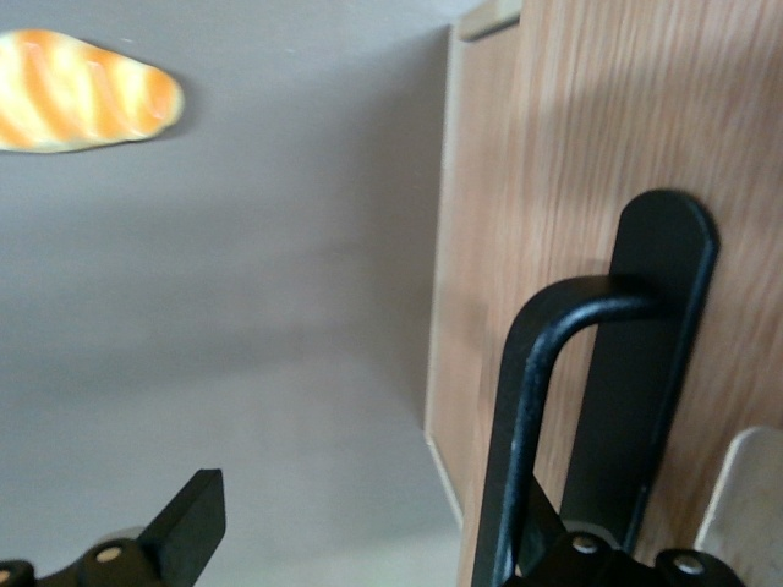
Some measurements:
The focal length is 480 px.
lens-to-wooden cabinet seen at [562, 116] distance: 6.5in
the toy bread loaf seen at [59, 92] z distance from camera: 10.3in
